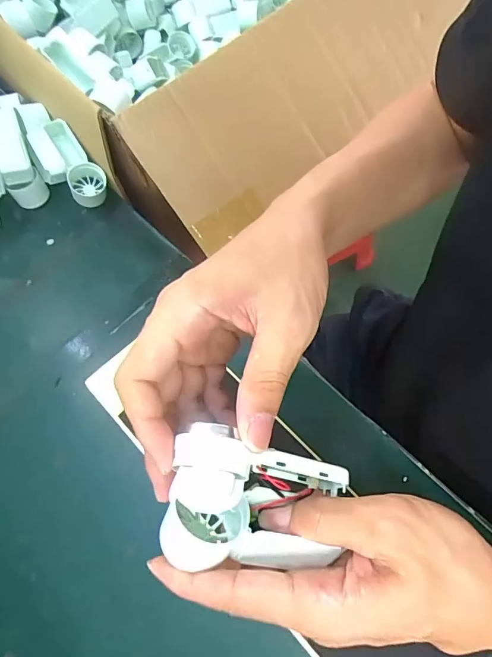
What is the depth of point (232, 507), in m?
0.176
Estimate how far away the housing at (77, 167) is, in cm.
48.3
